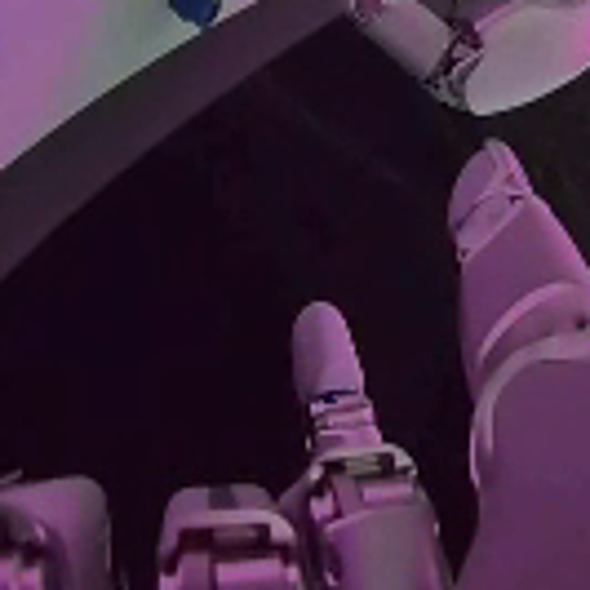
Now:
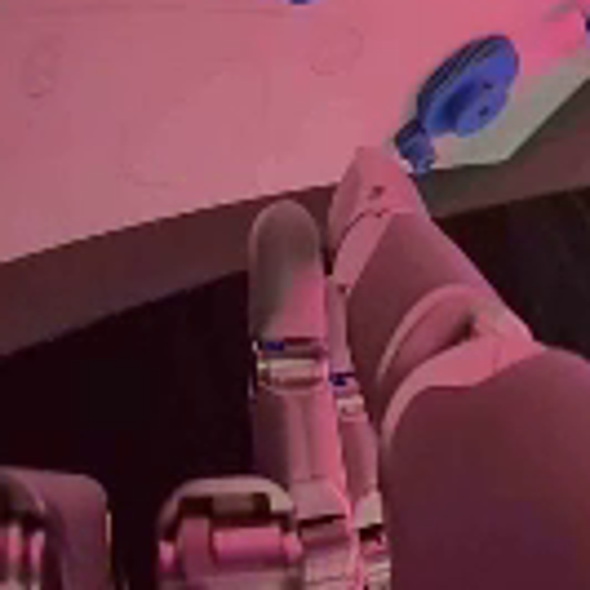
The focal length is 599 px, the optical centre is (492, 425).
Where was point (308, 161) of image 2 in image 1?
[79, 78]
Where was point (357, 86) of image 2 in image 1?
out of view
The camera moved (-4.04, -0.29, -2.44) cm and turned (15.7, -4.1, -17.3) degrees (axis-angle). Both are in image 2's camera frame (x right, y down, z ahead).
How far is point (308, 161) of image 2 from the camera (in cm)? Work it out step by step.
Match in image 1: (79, 78)
Lens distortion: too large to triangulate
Estimated depth ≈ 29.1 cm
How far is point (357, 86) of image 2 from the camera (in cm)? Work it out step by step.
Match in image 1: out of view, so can't triangulate
Estimated depth ≈ 25.8 cm
